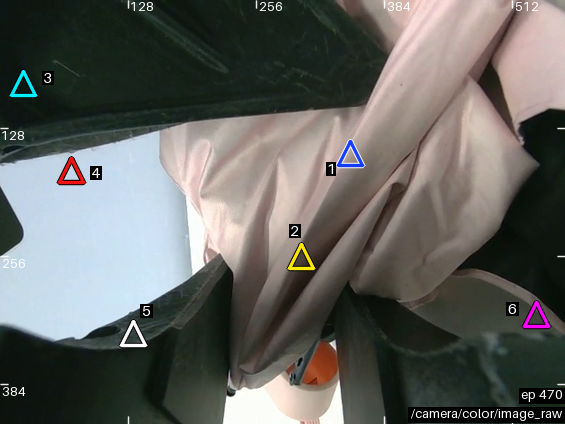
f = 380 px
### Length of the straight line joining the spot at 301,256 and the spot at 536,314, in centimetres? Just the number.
6.3

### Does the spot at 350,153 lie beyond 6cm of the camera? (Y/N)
Y

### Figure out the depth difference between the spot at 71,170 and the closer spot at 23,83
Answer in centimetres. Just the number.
44.1

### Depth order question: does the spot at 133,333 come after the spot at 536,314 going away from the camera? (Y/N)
N

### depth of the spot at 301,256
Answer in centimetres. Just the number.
9.9

